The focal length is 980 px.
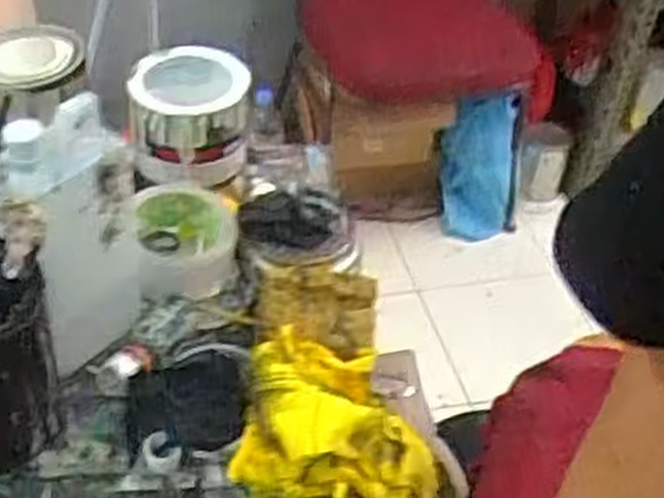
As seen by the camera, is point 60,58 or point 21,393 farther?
point 60,58

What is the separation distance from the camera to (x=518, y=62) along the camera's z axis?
2.449m

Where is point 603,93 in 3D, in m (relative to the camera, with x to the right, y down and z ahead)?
(0.658, -0.384, 2.544)

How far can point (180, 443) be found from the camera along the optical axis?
29.07 inches

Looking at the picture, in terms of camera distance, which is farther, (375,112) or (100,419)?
(375,112)

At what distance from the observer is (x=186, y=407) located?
2.456 ft

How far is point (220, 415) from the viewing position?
2.479ft

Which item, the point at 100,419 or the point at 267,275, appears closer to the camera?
the point at 100,419

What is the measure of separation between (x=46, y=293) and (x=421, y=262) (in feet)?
5.163

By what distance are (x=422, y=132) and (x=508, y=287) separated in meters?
0.404

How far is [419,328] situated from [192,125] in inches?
51.38

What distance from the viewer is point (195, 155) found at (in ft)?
2.882

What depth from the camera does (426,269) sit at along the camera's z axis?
2.202 metres

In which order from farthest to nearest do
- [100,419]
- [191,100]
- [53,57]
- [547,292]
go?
[547,292]
[191,100]
[53,57]
[100,419]

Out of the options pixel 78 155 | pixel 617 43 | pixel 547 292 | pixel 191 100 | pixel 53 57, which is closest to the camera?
pixel 78 155

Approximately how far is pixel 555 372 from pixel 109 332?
1.735ft

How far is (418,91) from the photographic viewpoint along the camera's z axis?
95.04 inches

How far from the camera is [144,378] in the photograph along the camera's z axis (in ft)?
2.445

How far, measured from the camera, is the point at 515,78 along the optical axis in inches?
97.42

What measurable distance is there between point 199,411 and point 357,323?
14.7 cm

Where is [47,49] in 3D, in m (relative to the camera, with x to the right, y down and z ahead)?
(-0.246, -0.174, 0.827)

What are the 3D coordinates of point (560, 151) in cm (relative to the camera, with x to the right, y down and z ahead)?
(53.9, -23.4, 246.2)

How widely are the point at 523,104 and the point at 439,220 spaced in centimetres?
39.7
